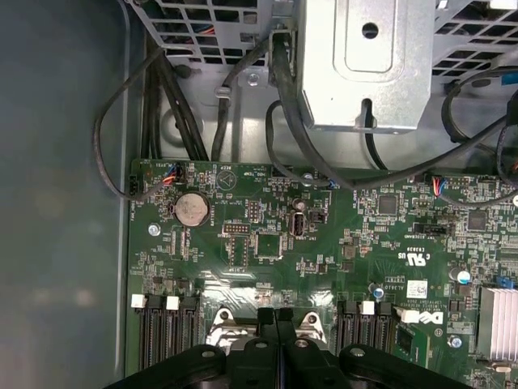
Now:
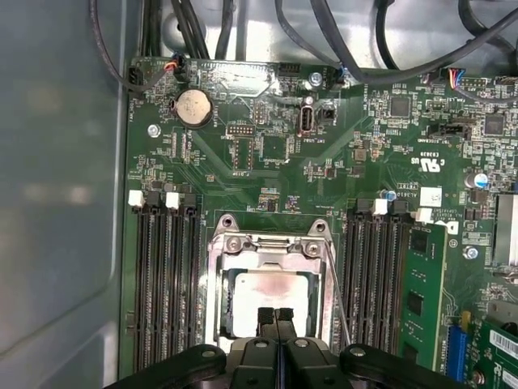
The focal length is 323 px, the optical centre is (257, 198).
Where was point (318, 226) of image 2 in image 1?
[310, 318]
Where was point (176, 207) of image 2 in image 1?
[175, 308]
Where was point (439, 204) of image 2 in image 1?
[424, 296]
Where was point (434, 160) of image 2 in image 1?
[420, 255]
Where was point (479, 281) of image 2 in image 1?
[463, 368]
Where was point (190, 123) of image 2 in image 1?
[188, 225]
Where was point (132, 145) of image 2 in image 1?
[133, 243]
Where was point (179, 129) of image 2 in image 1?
[178, 228]
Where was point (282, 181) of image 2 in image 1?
[275, 277]
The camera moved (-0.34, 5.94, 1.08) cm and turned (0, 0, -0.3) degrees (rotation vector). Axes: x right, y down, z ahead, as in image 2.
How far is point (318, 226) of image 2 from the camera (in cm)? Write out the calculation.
Match in image 1: (310, 318)
Lens distortion: small
With the camera's turn undone = (310, 318) rotated by (0, 0, 0.3) degrees = (309, 318)
Parallax in y = 318 - 226 = 92 px
Pixels from centre = 318 - 198 = 120 px
Depth = (focal length × move down - pixels from centre × move ahead) / parallax = (323 × 5.94 - 120 × 1.08) / 92 = (1918.62 - 129.6) / 92 = 1789.02 / 92 = 19.4 cm
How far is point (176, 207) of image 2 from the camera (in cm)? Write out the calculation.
Match in image 1: (175, 308)
Lens distortion: small
With the camera's turn undone = (175, 308) rotated by (0, 0, 0.3) degrees = (174, 308)
Parallax in y = 308 - 207 = 101 px
Pixels from centre = 308 - 198 = 110 px
Depth = (focal length × move down - pixels from centre × move ahead) / parallax = (323 × 5.94 - 110 × 1.08) / 101 = (1918.62 - 118.8) / 101 = 1799.82 / 101 = 17.8 cm
